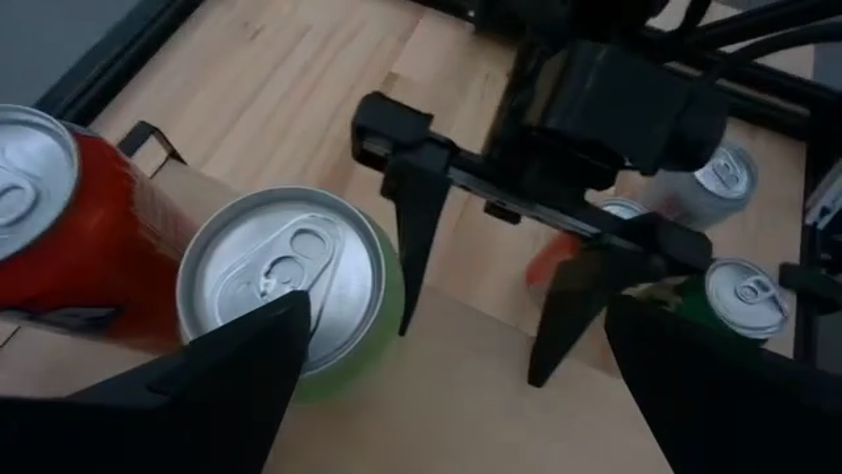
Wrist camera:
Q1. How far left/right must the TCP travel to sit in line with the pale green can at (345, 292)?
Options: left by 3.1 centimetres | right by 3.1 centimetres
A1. left by 3.1 centimetres

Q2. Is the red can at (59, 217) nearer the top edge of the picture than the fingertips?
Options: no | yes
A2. yes

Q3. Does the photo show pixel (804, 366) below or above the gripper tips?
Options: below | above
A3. below

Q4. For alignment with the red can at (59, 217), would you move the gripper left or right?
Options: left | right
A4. left

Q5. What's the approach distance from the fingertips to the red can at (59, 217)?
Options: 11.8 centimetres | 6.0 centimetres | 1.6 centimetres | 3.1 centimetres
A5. 1.6 centimetres

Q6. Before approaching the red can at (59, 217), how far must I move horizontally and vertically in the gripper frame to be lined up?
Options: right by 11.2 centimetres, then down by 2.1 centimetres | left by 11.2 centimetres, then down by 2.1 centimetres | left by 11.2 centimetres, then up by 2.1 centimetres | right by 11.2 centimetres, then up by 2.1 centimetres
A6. left by 11.2 centimetres, then up by 2.1 centimetres

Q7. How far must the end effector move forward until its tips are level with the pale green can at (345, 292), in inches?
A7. 0.2 inches

